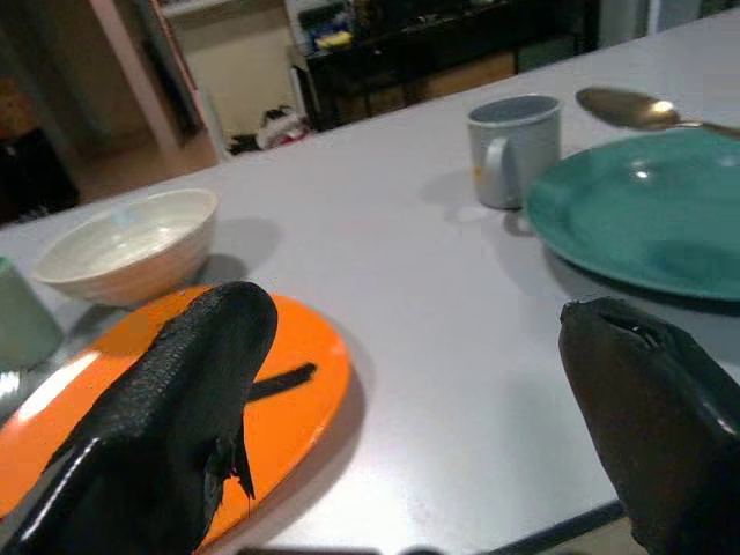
Need depth of the spot at pixel (609, 443) from the camera. (in cm) Just the number.
Answer:
8.2
camera-to-spot at pixel (47, 415) minus camera-to-spot at pixel (661, 367) in cm? Just the number.
Answer:
23.9
how much behind the spot at pixel (587, 408) is the spot at pixel (427, 316)
(in cm) Just the number.
Answer:
22.2
Can you tell how far the spot at pixel (260, 509) is from the camera in cm? Just the number.
Answer:
22.4
